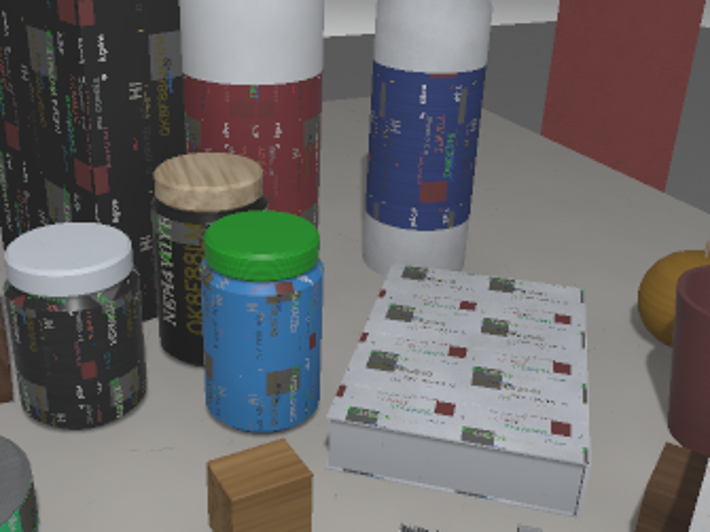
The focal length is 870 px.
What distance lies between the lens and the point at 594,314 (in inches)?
23.32

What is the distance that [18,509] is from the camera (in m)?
0.351

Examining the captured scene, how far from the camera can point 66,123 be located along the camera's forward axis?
497 millimetres

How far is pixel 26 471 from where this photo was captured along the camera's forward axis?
369mm

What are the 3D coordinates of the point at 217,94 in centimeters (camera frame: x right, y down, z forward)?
(-8.0, -10.0, 50.2)

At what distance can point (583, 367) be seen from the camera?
0.471 metres

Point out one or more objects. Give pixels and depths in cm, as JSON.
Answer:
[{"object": "bottle", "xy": [255, 5], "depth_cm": 47.8}]

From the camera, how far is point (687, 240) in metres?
0.712

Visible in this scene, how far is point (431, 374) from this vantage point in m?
0.458

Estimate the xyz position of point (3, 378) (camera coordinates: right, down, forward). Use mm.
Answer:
(-192, 61, 460)

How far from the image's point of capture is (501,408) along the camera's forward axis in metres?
0.433
